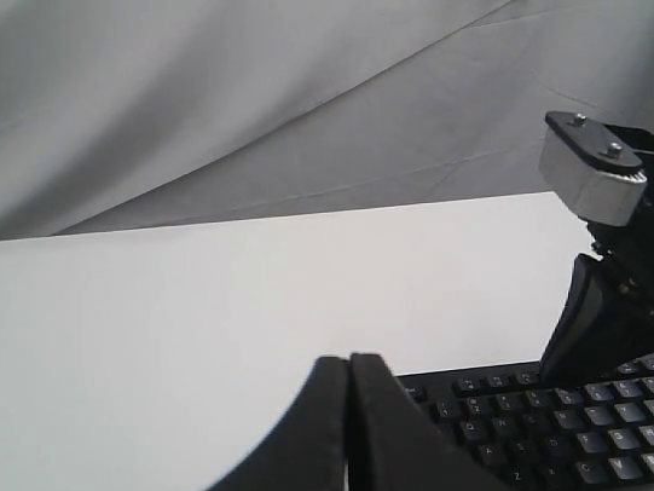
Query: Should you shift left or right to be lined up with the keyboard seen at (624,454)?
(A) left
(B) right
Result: (B)
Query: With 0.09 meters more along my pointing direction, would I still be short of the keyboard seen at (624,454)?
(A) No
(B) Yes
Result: (B)
